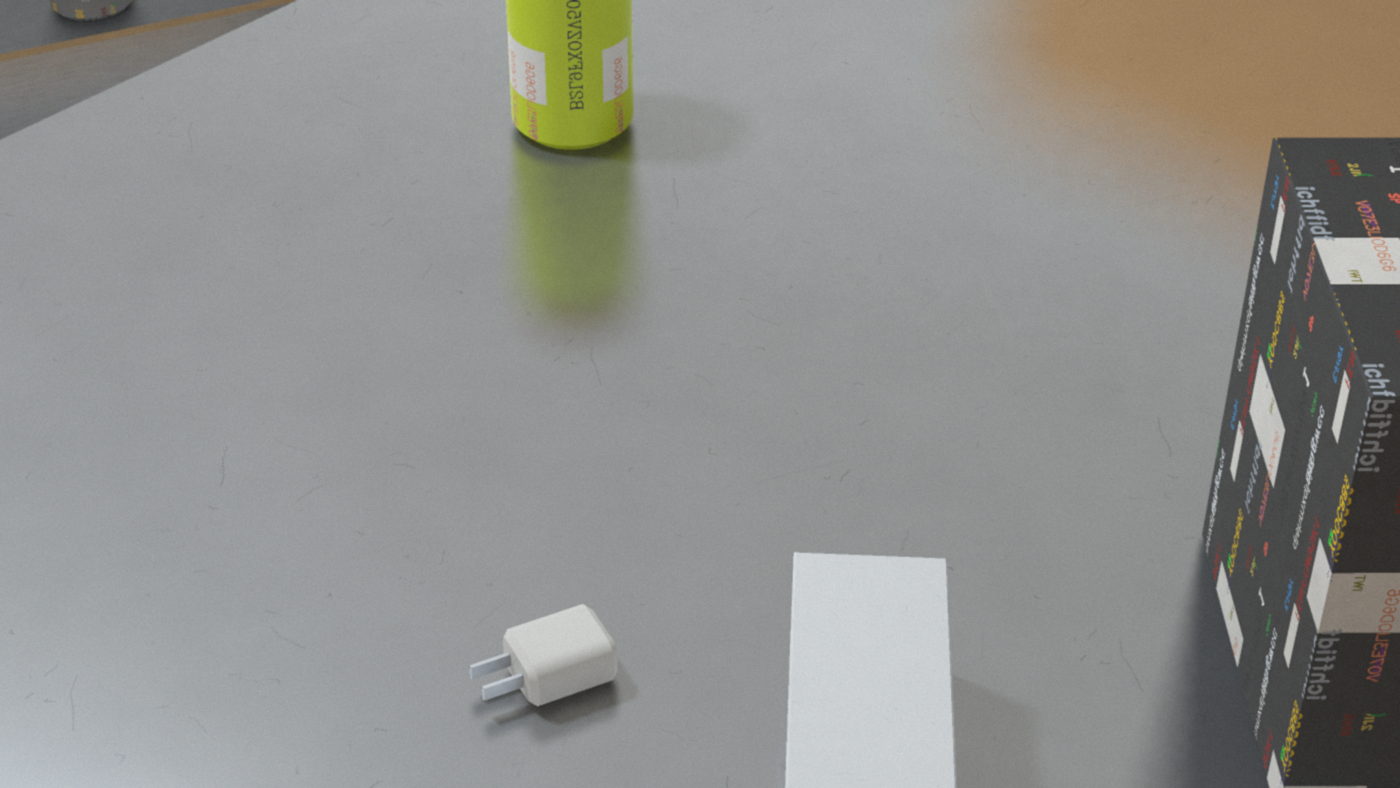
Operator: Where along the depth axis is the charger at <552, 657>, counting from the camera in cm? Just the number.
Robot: 92.3
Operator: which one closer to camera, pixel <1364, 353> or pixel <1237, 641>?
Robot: pixel <1364, 353>
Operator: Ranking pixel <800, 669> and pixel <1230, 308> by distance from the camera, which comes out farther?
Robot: pixel <1230, 308>
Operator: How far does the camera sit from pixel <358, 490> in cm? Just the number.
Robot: 103.3
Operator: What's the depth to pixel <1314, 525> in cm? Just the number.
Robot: 83.6
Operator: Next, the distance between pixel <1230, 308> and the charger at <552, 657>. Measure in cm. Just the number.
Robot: 40.5
